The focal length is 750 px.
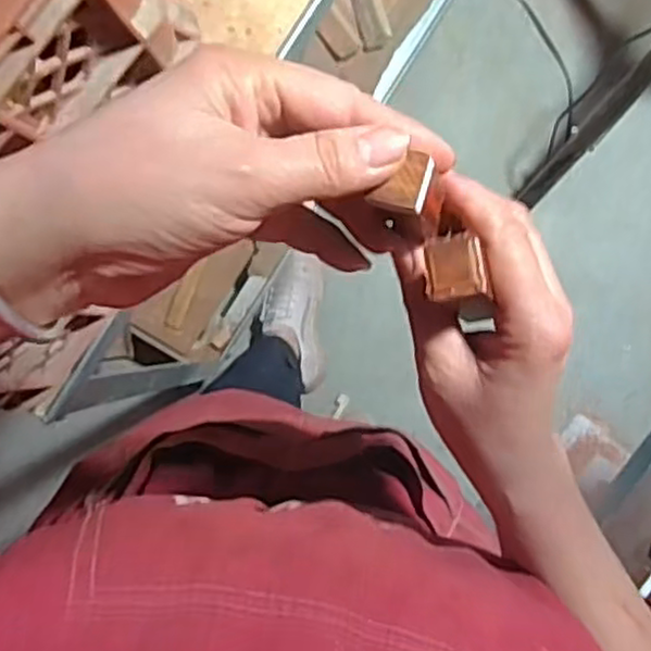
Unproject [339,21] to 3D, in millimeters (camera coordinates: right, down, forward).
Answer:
(35, -482, 1251)

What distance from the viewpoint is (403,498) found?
506 mm

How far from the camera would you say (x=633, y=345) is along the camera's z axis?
143.6cm

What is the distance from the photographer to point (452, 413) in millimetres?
336

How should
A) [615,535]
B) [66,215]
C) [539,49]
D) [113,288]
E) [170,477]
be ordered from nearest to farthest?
[66,215] → [113,288] → [170,477] → [615,535] → [539,49]

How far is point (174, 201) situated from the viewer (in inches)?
10.10

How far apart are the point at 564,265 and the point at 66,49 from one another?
1.227 meters

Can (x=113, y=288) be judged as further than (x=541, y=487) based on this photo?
No

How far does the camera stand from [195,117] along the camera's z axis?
263 millimetres

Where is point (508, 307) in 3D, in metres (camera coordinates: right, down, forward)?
(0.079, -0.007, 0.311)

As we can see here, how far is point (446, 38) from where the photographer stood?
1415 mm

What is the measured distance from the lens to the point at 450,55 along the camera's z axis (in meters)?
1.420

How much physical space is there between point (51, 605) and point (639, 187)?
4.605 feet

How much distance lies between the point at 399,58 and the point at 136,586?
1207 mm

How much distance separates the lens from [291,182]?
270 millimetres

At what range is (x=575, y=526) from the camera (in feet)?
1.194

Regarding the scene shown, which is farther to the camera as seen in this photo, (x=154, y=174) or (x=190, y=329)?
(x=190, y=329)

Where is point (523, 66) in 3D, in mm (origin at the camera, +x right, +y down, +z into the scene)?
(384, -490, 1419)

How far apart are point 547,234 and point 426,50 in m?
0.412

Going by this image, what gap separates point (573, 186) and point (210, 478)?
114.0 centimetres

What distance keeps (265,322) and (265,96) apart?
1.074 m

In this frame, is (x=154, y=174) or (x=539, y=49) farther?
(x=539, y=49)

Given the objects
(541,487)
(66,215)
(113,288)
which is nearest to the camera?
(66,215)
